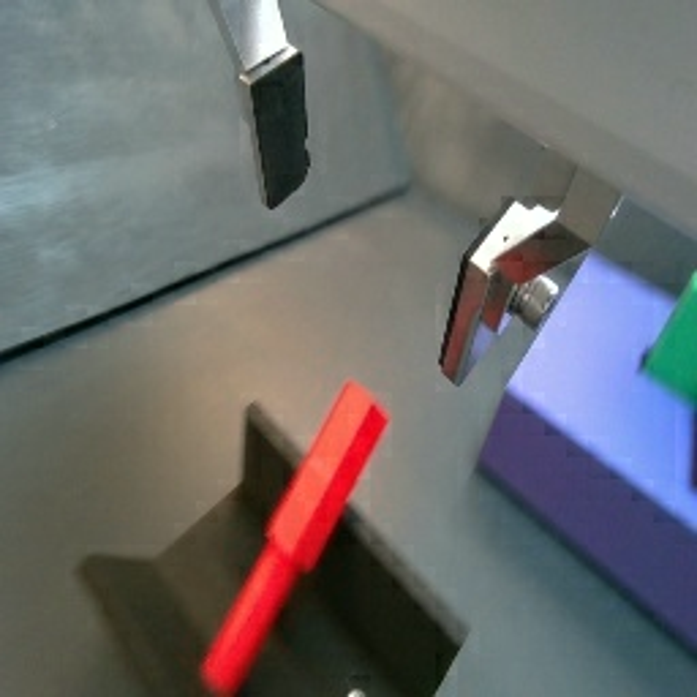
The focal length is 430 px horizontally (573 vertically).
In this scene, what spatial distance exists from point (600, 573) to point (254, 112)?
0.26 meters

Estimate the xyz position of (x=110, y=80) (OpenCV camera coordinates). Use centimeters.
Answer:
(-17.6, -15.3, 32.1)

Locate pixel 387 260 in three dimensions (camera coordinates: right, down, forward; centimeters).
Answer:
(4.9, -6.8, 43.9)

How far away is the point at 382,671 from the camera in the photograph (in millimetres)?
183

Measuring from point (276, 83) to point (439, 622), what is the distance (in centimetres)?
15.4

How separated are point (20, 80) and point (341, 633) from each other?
0.33 m

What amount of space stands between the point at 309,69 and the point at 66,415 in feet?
1.24

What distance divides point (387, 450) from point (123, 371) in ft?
0.57

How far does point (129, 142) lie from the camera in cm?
32.2

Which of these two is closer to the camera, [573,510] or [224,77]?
[573,510]

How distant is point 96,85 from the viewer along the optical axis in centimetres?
31.3

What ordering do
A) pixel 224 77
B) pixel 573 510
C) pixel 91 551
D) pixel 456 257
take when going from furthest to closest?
pixel 456 257, pixel 224 77, pixel 573 510, pixel 91 551

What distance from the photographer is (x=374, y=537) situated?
17.3cm

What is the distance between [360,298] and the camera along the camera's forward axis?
1.257ft

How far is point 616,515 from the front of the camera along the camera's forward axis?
22.9 centimetres

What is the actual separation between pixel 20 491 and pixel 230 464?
101 mm

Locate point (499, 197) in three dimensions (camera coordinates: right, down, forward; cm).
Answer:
(19.3, -13.7, 51.4)

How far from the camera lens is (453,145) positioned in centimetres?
53.8

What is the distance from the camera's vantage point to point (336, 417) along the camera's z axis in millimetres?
168

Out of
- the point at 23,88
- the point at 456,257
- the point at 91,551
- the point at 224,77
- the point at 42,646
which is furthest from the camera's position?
the point at 456,257

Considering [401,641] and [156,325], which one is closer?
[401,641]

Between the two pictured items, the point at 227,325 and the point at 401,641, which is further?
the point at 227,325

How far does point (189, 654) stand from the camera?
0.16 meters
